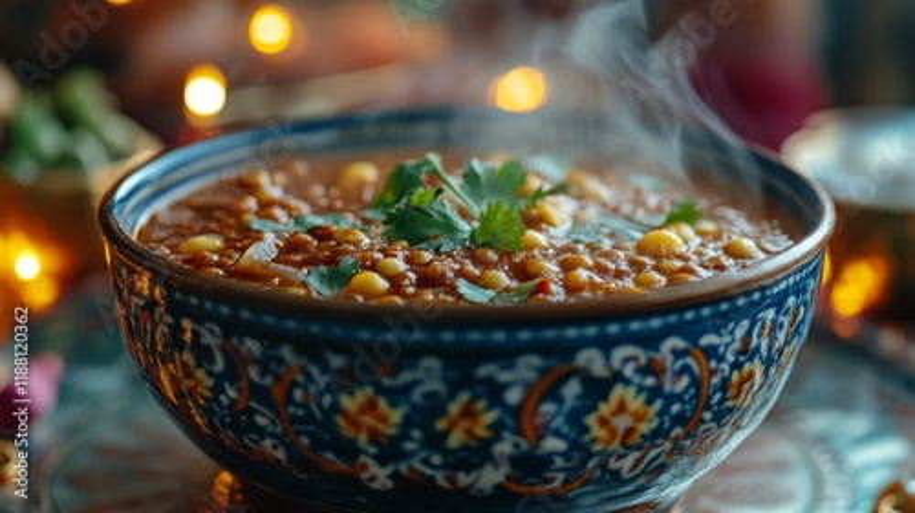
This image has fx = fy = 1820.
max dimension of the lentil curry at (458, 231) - 152 millimeters.
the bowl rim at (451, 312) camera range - 362 millimeters.
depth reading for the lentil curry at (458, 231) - 421 millimeters.
